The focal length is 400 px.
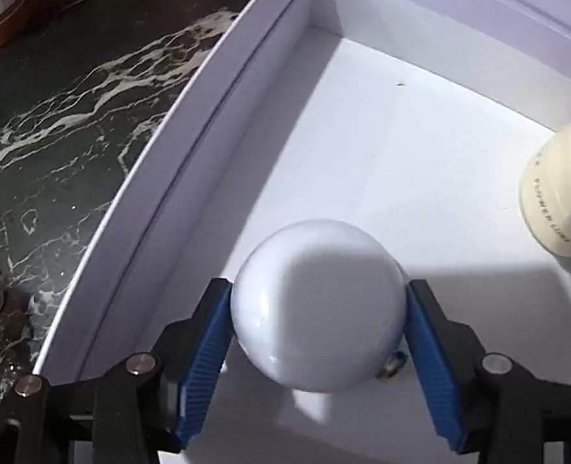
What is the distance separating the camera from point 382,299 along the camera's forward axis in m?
0.105

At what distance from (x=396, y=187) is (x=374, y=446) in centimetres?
10.4

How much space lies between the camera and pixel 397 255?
0.503ft

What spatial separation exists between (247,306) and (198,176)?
0.054 meters

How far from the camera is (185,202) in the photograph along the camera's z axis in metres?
0.135

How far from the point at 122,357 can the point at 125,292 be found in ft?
0.097

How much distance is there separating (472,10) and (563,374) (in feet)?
0.534

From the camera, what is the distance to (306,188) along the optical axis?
16.1 cm

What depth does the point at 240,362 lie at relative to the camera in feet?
0.461

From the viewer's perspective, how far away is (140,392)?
0.244 feet

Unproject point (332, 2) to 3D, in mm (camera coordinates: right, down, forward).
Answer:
(20, -105, 160)

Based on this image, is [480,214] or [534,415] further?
[480,214]

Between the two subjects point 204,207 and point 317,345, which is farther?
point 204,207

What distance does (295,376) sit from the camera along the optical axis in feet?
0.337

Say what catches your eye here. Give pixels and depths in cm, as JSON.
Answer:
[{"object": "white gift box", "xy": [229, 103], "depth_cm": 13.5}, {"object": "white round jar", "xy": [318, 305], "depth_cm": 10.4}, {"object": "dark marble table", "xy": [10, 129], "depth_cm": 16.9}]

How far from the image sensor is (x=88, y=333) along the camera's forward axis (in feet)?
0.346

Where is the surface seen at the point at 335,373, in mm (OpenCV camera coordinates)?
(13, 38, 102)

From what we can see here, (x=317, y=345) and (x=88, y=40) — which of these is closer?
(x=317, y=345)
